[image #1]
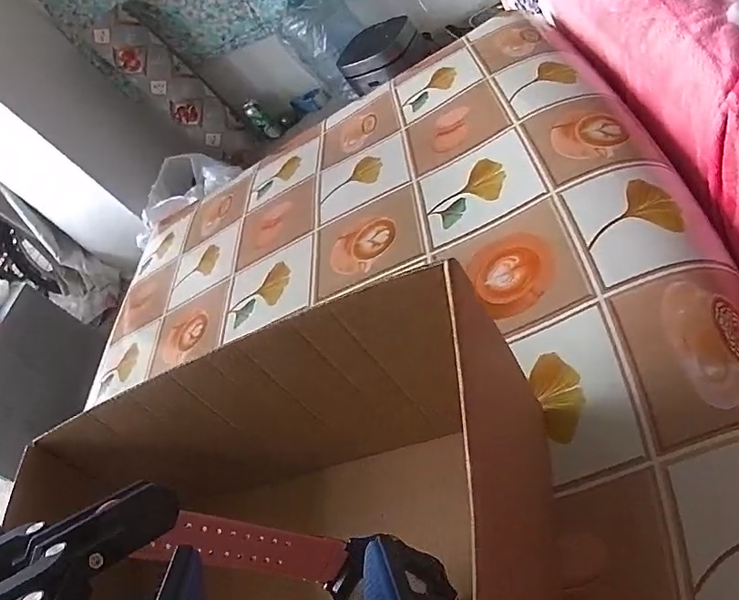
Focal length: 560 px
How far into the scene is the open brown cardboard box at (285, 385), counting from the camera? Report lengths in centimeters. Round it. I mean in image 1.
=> about 26cm
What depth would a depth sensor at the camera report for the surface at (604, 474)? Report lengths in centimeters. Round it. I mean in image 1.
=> about 23cm
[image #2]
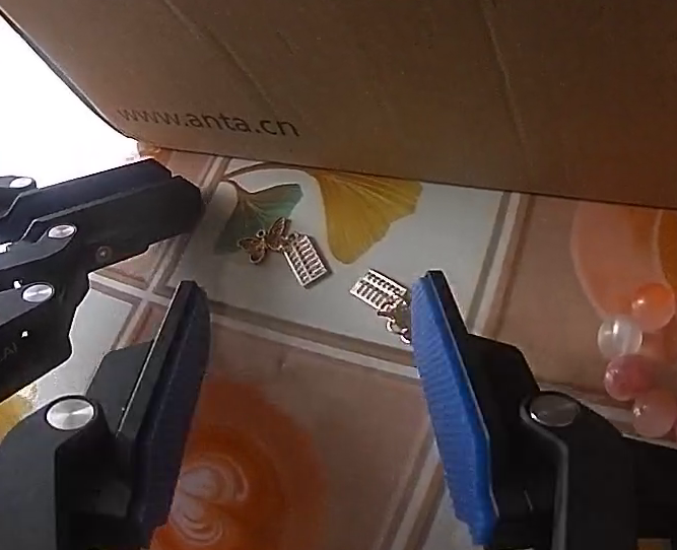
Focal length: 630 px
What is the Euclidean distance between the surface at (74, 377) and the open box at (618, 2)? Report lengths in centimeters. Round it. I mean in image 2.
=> about 18cm
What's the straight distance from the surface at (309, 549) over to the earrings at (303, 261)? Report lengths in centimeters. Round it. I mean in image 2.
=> about 8cm
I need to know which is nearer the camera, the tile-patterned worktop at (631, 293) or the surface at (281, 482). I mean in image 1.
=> the tile-patterned worktop at (631, 293)
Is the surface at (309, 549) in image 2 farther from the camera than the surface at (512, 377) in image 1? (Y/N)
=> N
